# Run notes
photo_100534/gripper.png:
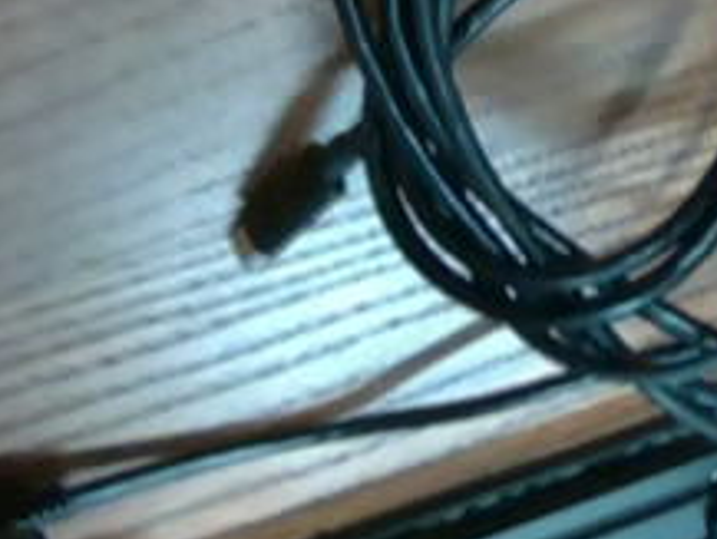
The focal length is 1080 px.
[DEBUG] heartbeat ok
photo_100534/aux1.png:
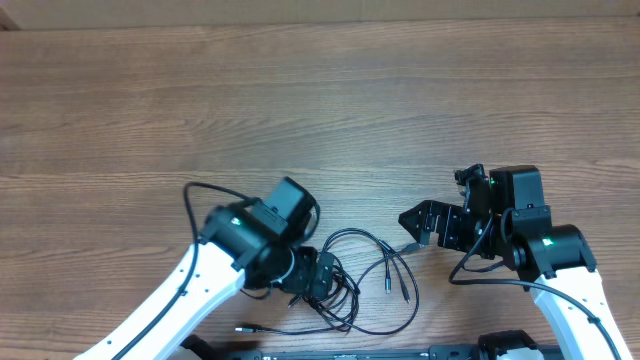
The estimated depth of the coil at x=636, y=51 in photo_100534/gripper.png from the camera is 212 mm.
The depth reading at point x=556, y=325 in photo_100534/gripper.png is 180 mm.
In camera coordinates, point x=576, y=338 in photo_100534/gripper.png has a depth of 185 mm.
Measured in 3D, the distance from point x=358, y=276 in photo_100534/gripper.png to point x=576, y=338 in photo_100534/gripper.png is 60 mm.
